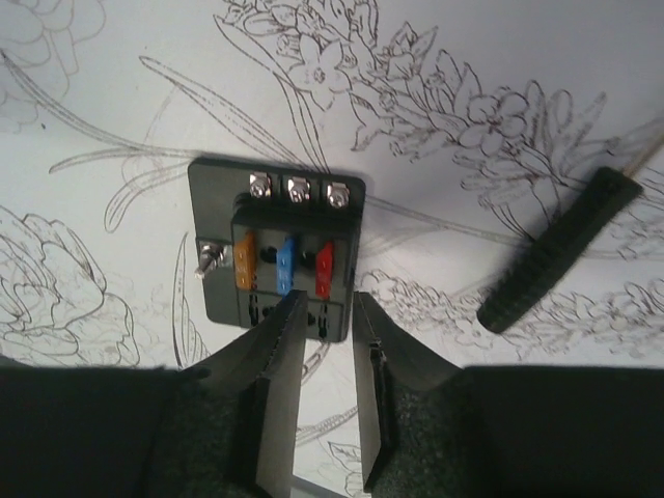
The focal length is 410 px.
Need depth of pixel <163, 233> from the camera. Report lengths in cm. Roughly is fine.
19 cm
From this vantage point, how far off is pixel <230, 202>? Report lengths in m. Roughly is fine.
0.16 m
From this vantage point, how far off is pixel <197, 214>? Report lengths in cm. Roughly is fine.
17 cm
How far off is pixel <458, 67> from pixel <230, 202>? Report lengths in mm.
97 mm
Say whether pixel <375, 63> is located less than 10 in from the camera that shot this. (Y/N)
Y
